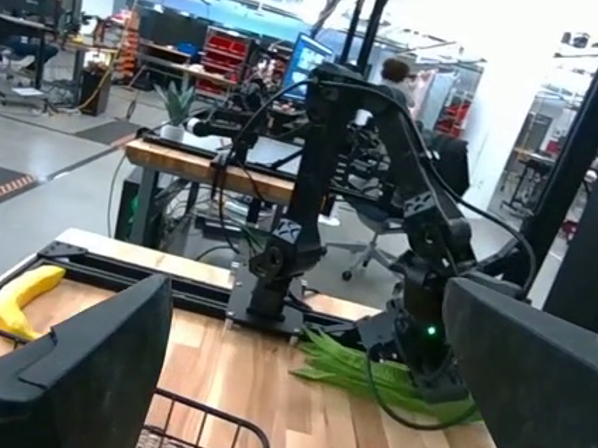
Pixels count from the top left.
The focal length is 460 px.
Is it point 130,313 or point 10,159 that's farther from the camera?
Point 10,159.
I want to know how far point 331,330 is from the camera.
0.75 metres.
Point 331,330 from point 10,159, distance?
3.91 metres.
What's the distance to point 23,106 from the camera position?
5.27 metres.
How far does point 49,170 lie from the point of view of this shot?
3.71 metres.
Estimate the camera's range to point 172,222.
2.48 metres.
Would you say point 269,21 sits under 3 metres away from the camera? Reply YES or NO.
NO.
